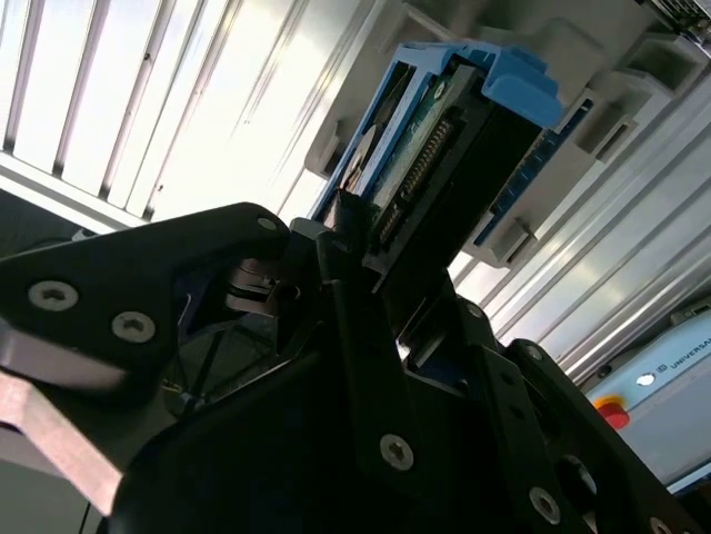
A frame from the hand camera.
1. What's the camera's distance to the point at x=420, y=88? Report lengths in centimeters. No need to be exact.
~14 cm.
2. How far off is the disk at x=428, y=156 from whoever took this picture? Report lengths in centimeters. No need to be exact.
~11 cm.
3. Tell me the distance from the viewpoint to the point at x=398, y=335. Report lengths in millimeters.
~126 mm.
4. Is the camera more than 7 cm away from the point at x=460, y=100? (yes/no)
Yes.
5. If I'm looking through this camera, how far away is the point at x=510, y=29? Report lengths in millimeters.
~310 mm.
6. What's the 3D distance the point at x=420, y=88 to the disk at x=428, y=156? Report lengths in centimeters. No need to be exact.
~5 cm.
